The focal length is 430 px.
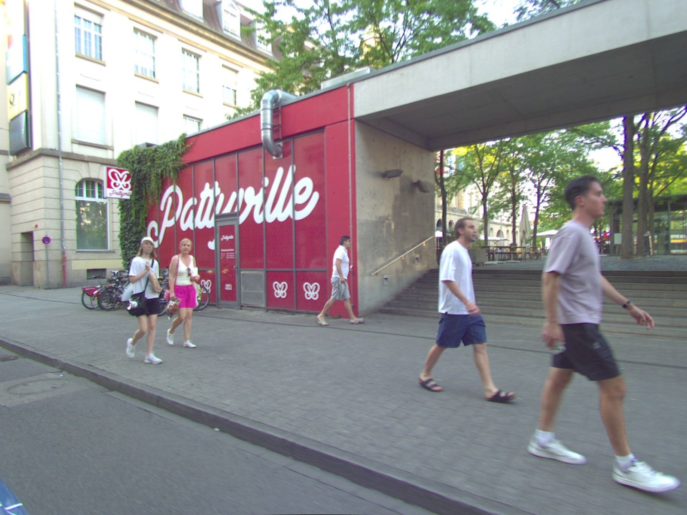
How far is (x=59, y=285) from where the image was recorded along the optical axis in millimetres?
22277

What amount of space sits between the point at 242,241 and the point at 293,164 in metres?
2.59

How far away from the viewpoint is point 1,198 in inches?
974

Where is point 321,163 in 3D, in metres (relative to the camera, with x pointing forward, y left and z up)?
(9.73, 0.50, 2.07)

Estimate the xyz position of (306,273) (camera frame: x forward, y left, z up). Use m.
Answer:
(10.10, 0.88, -0.36)

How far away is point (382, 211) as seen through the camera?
32.6 ft

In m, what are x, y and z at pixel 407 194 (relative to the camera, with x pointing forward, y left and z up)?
(10.98, -1.62, 1.55)

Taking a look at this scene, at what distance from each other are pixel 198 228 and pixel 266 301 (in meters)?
3.50

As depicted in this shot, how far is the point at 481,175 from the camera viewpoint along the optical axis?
3064cm

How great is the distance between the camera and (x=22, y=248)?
79.5ft

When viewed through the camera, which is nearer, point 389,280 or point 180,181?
point 389,280

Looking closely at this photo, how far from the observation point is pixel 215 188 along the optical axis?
39.5 ft

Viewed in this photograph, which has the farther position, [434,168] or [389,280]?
[434,168]

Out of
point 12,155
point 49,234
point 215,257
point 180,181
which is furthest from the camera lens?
point 12,155

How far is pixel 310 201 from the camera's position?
9.98 metres

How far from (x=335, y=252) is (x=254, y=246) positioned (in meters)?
3.60

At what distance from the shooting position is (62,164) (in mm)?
22562

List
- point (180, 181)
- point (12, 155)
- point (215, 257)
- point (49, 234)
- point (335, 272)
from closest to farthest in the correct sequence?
point (335, 272) < point (215, 257) < point (180, 181) < point (49, 234) < point (12, 155)

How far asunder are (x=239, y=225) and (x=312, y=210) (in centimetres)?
258

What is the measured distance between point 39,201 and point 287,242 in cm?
1920

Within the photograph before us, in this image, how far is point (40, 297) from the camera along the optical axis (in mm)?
18576

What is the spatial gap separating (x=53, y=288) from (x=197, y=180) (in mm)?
15182

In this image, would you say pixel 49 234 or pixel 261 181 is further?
pixel 49 234
